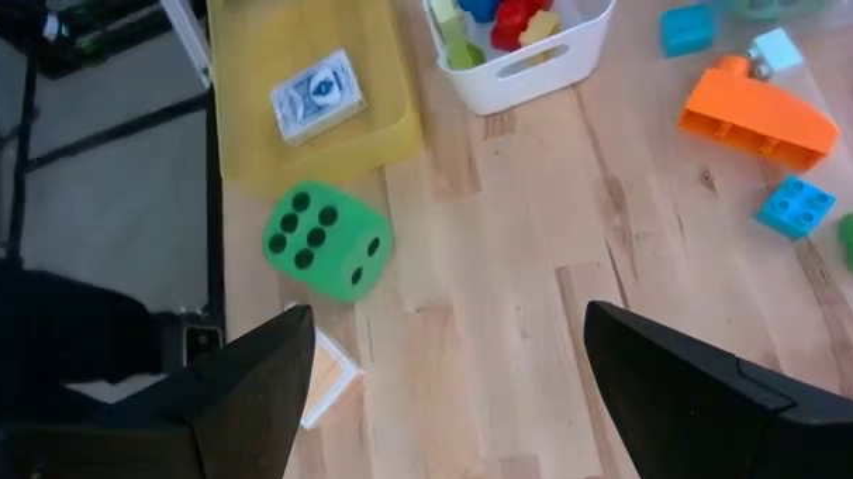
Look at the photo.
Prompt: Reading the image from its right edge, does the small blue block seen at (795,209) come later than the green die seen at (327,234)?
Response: no

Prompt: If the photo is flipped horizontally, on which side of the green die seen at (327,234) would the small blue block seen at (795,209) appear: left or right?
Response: left

